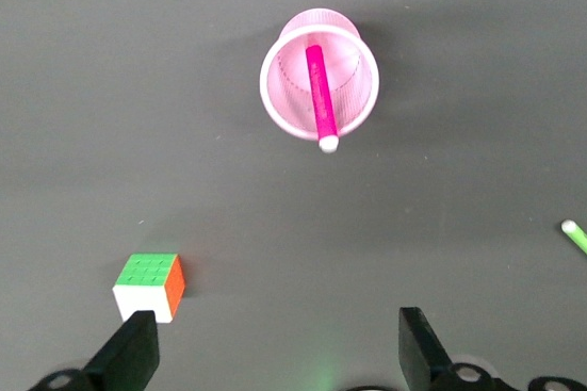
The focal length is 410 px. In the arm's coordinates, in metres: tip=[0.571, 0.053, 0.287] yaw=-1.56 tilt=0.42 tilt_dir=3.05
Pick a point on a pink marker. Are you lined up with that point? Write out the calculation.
Pink marker: pixel (327, 132)
Where the gripper would land: (303, 139)
Error right in the picture ≈ 0.019 m
Error up in the picture ≈ 0.013 m
Picture right, in the arm's axes = (cos(yaw), sin(yaw)) = (cos(-1.56), sin(-1.56)) = (0.011, -1.000)
Picture up, in the arm's axes = (-sin(yaw), cos(yaw)) = (1.000, 0.011)
Move = error right * picture right + error up * picture up = 0.019 * (0.011, -1.000) + 0.013 * (1.000, 0.011) = (0.013, -0.019) m
Target = tip + move = (0.571, 0.053) + (0.013, -0.019) = (0.584, 0.034) m
Distance to move = sqrt(0.013^2 + (-0.019)^2) = 0.023 m
Lined up (within 0.02 m)? 0.023 >= 0.02, so no
